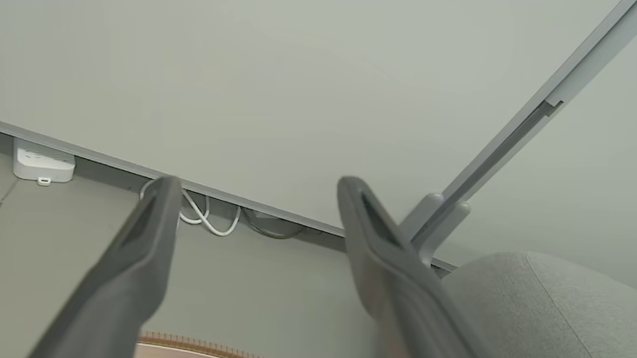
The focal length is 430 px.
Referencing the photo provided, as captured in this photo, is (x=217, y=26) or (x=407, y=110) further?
(x=407, y=110)

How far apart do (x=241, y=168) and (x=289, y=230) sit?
22.9cm

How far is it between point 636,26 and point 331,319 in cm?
71.0

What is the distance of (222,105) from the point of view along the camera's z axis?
66.5cm

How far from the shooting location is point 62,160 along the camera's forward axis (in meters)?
0.683

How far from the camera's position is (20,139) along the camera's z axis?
65.7cm

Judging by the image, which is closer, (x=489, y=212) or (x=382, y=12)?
(x=382, y=12)

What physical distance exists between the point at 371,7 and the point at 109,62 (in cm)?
39.0

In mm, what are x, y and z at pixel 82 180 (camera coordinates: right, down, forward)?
(-423, 3, 721)

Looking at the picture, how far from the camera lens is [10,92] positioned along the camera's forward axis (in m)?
0.584

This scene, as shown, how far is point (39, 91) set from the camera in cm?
59.1

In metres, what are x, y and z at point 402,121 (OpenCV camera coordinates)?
(0.144, -0.101, 0.751)

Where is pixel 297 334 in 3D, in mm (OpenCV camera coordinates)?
(-38, 266, 741)

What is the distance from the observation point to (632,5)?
68.9 centimetres

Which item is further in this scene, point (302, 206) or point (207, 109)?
point (302, 206)

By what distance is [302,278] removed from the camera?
85.0 cm

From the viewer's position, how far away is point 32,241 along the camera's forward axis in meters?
0.587

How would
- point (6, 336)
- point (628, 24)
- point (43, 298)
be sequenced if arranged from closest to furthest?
point (6, 336) → point (43, 298) → point (628, 24)

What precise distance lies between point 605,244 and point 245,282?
0.879 meters

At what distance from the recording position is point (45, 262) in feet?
1.887

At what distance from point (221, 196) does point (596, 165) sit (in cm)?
75.1

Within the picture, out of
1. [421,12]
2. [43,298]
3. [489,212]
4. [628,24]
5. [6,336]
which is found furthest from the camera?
[489,212]

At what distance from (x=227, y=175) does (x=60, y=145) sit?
0.928 ft
